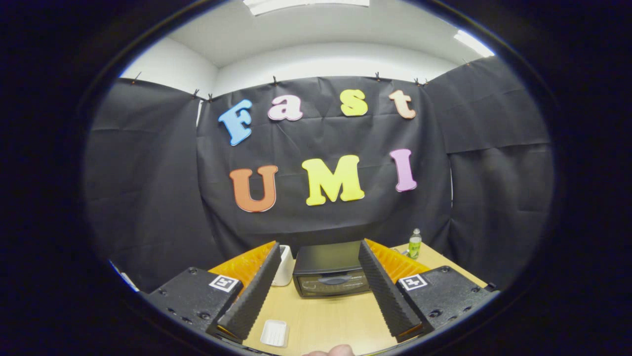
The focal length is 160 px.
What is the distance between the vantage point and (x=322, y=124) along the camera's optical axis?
38.09 inches

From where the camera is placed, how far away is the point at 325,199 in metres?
0.930

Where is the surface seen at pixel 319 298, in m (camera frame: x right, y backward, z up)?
(-0.005, -0.448, -0.527)

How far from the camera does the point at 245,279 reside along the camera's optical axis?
0.073 meters

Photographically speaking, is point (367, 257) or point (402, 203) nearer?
point (367, 257)

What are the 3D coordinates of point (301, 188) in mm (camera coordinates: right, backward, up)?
(-109, -929, -52)

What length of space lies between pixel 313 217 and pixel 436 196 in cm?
88.6

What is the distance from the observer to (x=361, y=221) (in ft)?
2.982

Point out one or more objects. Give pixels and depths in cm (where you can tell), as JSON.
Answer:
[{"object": "green label", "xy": [414, 244], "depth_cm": 59.7}, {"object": "small white tray", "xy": [274, 333]}, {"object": "wooden table", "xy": [326, 316]}, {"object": "dark toaster oven", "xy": [330, 270], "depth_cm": 45.1}, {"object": "white cup-like container", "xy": [284, 265], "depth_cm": 56.8}]

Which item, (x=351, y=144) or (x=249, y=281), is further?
(x=351, y=144)

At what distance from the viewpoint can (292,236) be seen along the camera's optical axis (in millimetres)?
884

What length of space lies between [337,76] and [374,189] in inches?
40.19

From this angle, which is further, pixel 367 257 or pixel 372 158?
pixel 372 158

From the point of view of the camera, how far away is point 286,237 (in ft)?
2.892

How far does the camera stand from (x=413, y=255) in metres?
0.595

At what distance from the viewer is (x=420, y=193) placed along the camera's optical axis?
941 millimetres

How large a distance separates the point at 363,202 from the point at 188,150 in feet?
4.059

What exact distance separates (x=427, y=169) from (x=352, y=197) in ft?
2.020
